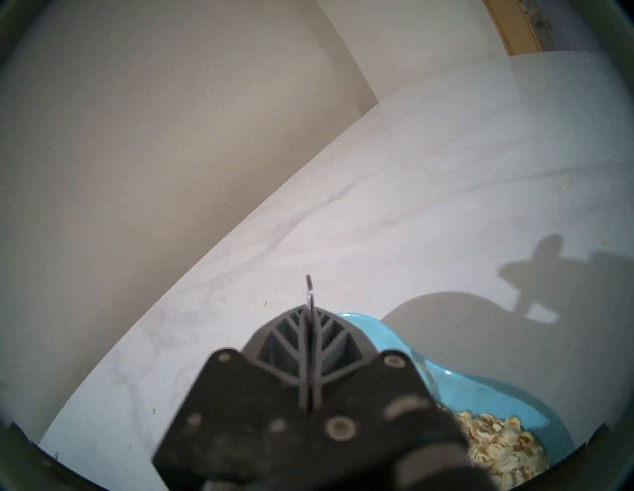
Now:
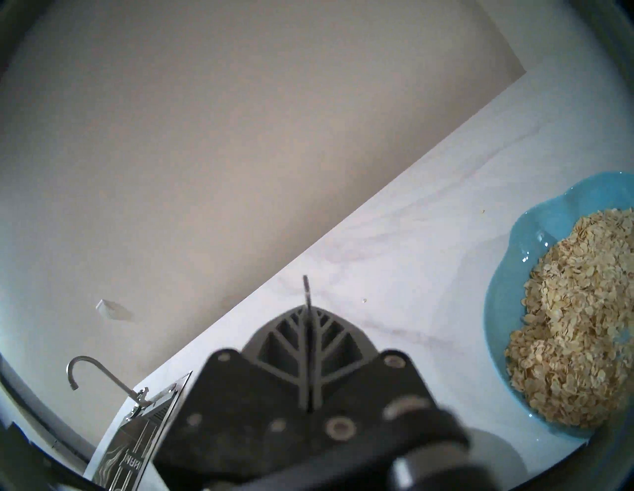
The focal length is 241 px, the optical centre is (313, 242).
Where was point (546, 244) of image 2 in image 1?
hidden
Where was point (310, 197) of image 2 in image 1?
[148, 251]
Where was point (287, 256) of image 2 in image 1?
[131, 318]
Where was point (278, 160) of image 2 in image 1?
[105, 212]
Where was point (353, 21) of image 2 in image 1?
[189, 56]
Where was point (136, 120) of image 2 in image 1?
out of view
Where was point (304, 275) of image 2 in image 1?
[129, 356]
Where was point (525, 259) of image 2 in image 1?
hidden
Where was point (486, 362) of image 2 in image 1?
out of view
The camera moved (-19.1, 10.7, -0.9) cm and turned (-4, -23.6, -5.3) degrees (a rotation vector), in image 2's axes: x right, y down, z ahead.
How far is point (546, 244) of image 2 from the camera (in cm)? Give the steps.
In image 1: hidden, so can't triangulate
Depth ~ 19.8 cm
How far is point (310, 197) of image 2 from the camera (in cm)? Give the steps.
In image 1: (148, 251)
Lens distortion: too large to triangulate
Depth ~ 92.2 cm
